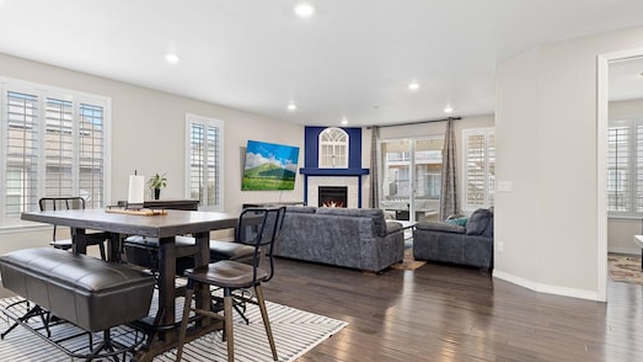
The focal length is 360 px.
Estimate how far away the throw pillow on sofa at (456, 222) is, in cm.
542.6
